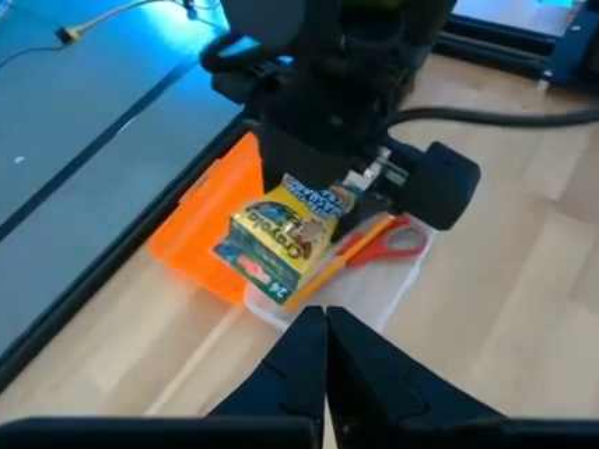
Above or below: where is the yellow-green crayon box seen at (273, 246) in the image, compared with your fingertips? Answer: Above.
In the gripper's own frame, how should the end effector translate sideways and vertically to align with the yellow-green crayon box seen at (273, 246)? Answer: 1.5 cm to the left and 5.1 cm down.
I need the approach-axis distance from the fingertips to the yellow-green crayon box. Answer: About 21.5 cm.
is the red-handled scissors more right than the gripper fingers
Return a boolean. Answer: True
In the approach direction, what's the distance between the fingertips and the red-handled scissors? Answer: About 36.9 cm.
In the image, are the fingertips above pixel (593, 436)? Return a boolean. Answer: True.
